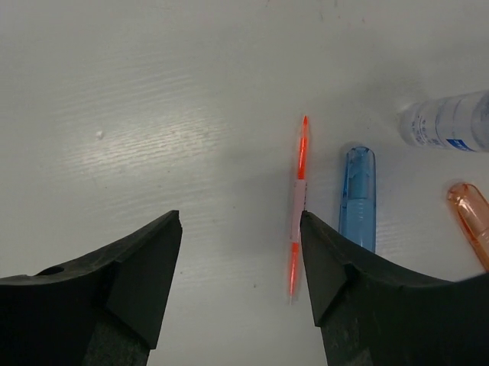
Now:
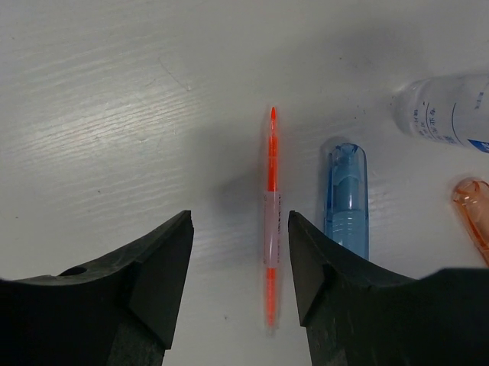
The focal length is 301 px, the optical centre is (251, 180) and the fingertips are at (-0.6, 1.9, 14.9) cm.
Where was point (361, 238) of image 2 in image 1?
[370, 222]
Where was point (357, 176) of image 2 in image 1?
[368, 172]
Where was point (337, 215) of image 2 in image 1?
[351, 202]
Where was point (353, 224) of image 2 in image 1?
[363, 210]
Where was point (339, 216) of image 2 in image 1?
[352, 203]
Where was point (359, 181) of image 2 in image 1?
[369, 176]
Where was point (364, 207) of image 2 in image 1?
[372, 197]
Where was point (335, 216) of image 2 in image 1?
[349, 203]
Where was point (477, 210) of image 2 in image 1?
[466, 207]
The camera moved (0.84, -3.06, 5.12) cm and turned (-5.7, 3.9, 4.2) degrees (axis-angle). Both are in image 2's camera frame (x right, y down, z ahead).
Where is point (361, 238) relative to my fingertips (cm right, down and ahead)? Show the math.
Same point in image 1: (370, 222)
Lens distortion: small
Corrected for the turn = (370, 222) rotated by (5.7, -3.9, -4.2) degrees = (348, 183)
Parallax in y = 183 − 238 = -55 px
Pixels from centre = 183 − 180 = 3 px
Depth = (focal length × move down − pixels from centre × move ahead) ÷ parallax = (301 × (-3.06) − 3 × 5.12) ÷ (-55) = (-921.06 − 15.36) ÷ (-55) = -936.42 ÷ (-55) = 17.0 cm
Right of the camera = (x − centre x) × depth ÷ focal length = (361 − 251) × 17.0 ÷ 301 = 6.2 cm
Down from the camera = (y − centre y) × depth ÷ focal length = (238 − 180) × 17.0 ÷ 301 = 3.3 cm
From the fingertips = (right, down, depth) − fingertips = (6.2, 3.3, 17.0) − (-0.6, 1.9, 14.9) = (6.8, 1.4, 2.1) cm
Between the fingers? no
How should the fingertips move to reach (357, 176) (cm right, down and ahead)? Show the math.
Same point in image 1: (368, 172)
Lens distortion: small
Corrected for the turn = (368, 172) rotated by (5.7, -3.9, -4.2) degrees = (344, 135)
Parallax in y = 135 − 176 = -41 px
Pixels from centre = 135 − 180 = -45 px
Depth = (focal length × move down − pixels from centre × move ahead) ÷ parallax = (301 × (-3.06) − (-45) × 5.12) ÷ (-41) = (-921.06 − (-230.4)) ÷ (-41) = -690.66 ÷ (-41) = 16.8 cm
Right of the camera = (x − centre x) × depth ÷ focal length = (357 − 251) × 16.8 ÷ 301 = 5.9 cm
Down from the camera = (y − centre y) × depth ÷ focal length = (176 − 180) × 16.8 ÷ 301 = -0.2 cm
From the fingertips = (right, down, depth) − fingertips = (5.9, -0.2, 16.8) − (-0.6, 1.9, 14.9) = (6.5, -2.1, 1.9) cm
Between the fingers? no
